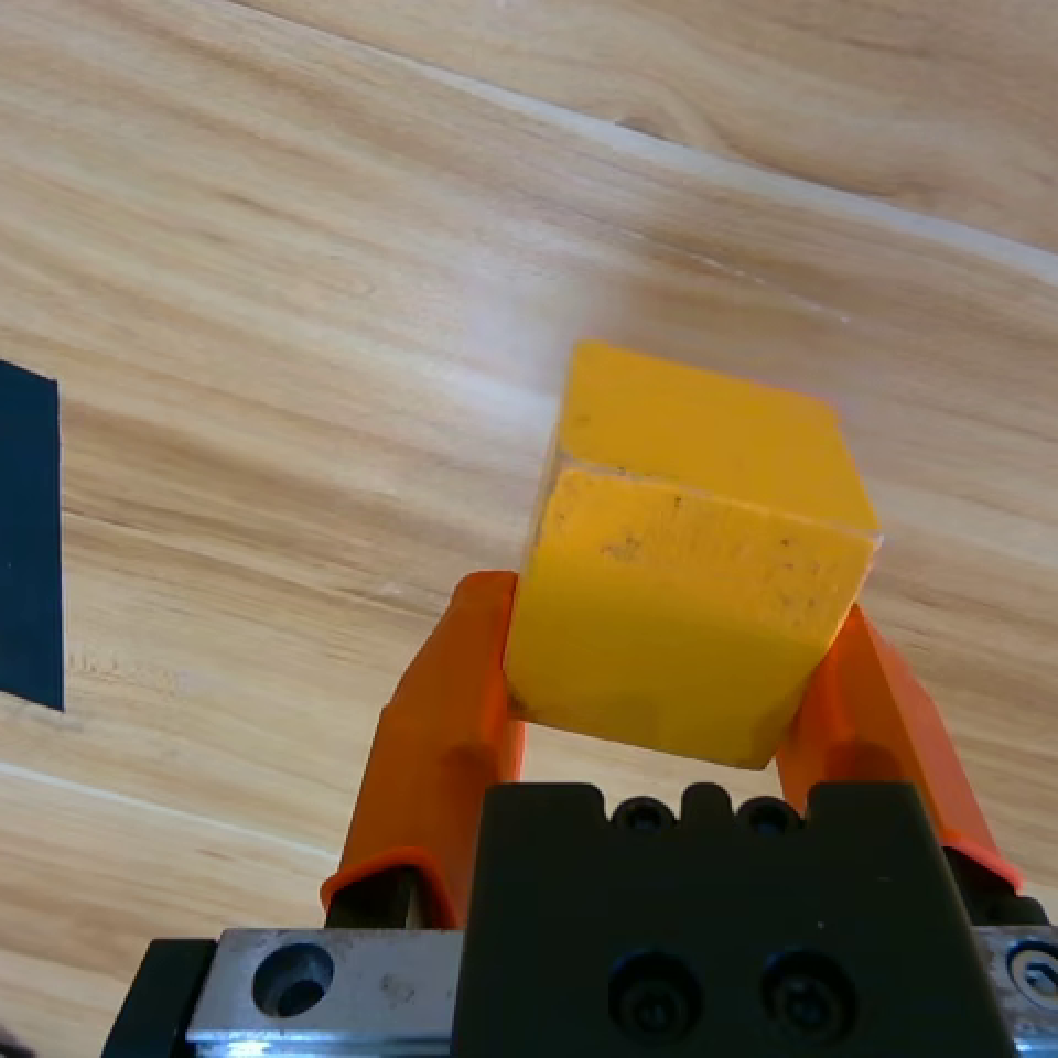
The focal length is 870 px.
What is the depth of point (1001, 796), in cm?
23.3
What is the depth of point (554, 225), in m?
0.17
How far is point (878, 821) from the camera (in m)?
0.08
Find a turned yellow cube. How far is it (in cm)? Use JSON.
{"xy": [704, 545], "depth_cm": 10.7}
